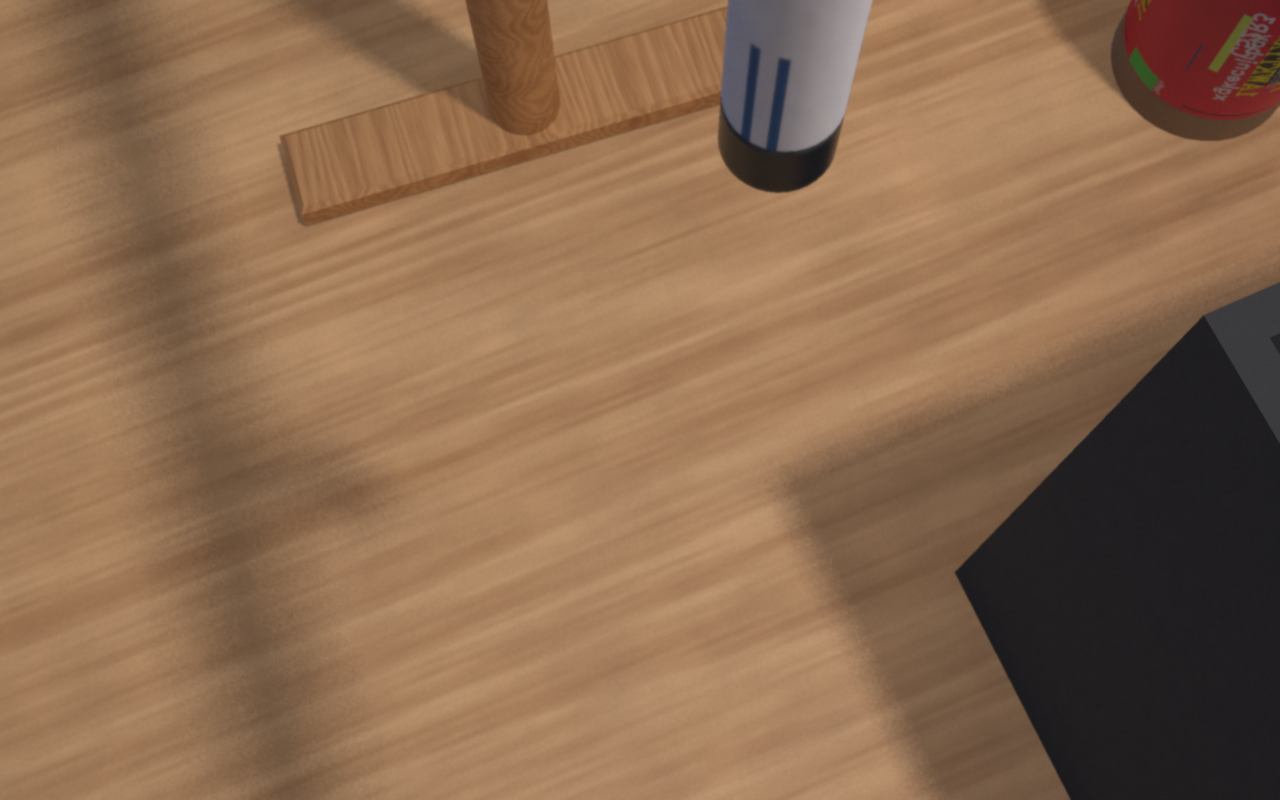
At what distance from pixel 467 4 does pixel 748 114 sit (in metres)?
0.312

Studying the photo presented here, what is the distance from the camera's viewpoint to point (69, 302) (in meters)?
0.487

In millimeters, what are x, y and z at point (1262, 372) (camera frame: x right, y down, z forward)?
(101, -4, 244)

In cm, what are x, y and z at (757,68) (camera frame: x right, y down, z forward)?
(1.0, -2.8, 12.5)

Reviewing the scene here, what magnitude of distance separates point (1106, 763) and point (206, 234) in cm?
32.0

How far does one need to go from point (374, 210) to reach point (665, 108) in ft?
0.334

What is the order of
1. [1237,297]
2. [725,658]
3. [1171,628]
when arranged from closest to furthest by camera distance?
[1171,628] < [725,658] < [1237,297]

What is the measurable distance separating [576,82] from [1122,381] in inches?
7.91

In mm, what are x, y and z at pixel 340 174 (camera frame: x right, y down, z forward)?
(-97, -73, 486)

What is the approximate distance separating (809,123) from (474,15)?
31.3 cm

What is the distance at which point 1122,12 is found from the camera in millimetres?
514

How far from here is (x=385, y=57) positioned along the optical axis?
0.513 metres

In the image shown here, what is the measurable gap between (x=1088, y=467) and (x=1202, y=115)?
21.3 cm

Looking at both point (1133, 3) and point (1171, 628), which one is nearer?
point (1171, 628)

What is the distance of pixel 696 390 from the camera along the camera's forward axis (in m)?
0.475

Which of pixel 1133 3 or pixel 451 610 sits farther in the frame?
pixel 1133 3

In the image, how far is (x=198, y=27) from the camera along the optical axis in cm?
51.7

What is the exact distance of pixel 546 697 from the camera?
447 millimetres

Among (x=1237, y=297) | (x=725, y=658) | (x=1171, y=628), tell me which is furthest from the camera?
(x=1237, y=297)

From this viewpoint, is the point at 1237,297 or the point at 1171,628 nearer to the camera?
the point at 1171,628

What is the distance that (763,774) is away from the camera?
0.439 m

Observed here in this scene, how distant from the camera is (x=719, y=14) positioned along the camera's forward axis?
0.502m

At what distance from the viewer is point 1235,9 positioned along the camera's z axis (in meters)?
0.432
